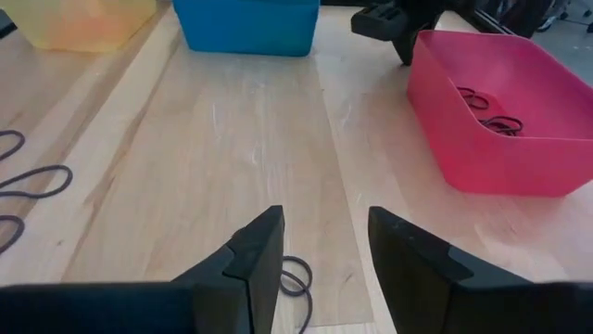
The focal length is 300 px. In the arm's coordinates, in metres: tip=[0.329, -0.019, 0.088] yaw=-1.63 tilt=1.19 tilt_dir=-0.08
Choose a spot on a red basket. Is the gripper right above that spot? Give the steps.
Red basket: at (536, 163)
Going straight down, the gripper lands at: (311, 322)
Error right in the image ≈ 0.169 m
Error up in the image ≈ 0.098 m
Image right, in the arm's axes = (cos(yaw), sin(yaw)) = (cos(-1.63), sin(-1.63)) = (-0.059, -0.998)
Image up, in the arm's axes = (-sin(yaw), cos(yaw)) = (0.998, -0.059)
Move = error right * image right + error up * image up = 0.169 * (-0.059, -0.998) + 0.098 * (0.998, -0.059) = (0.088, -0.174) m
Target = tip + move = (0.329, -0.019) + (0.088, -0.174) = (0.417, -0.193) m
Distance to move = sqrt(0.088^2 + (-0.174)^2) = 0.195 m
Lined up (within 0.02 m)? 0.195 >= 0.02, so no
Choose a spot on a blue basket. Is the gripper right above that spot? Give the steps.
Blue basket: at (262, 27)
Going straight down, the gripper lands at: (311, 322)
Error right in the image ≈ -0.055 m
Error up in the image ≈ 0.331 m
Image right, in the arm's axes = (cos(yaw), sin(yaw)) = (cos(-1.63), sin(-1.63)) = (-0.059, -0.998)
Image up, in the arm's axes = (-sin(yaw), cos(yaw)) = (0.998, -0.059)
Move = error right * image right + error up * image up = -0.055 * (-0.059, -0.998) + 0.331 * (0.998, -0.059) = (0.334, 0.035) m
Target = tip + move = (0.329, -0.019) + (0.334, 0.035) = (0.663, 0.016) m
Distance to move = sqrt(0.334^2 + 0.035^2) = 0.336 m
Lined up (within 0.02 m)? 0.336 >= 0.02, so no
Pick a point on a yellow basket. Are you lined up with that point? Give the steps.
Yellow basket: at (89, 26)
Going straight down, the gripper lands at: (311, 322)
Error right in the image ≈ -0.265 m
Error up in the image ≈ 0.318 m
Image right, in the arm's axes = (cos(yaw), sin(yaw)) = (cos(-1.63), sin(-1.63)) = (-0.059, -0.998)
Image up, in the arm's axes = (-sin(yaw), cos(yaw)) = (0.998, -0.059)
Move = error right * image right + error up * image up = -0.265 * (-0.059, -0.998) + 0.318 * (0.998, -0.059) = (0.333, 0.246) m
Target = tip + move = (0.329, -0.019) + (0.333, 0.246) = (0.662, 0.227) m
Distance to move = sqrt(0.333^2 + 0.246^2) = 0.414 m
Lined up (within 0.02 m)? 0.414 >= 0.02, so no
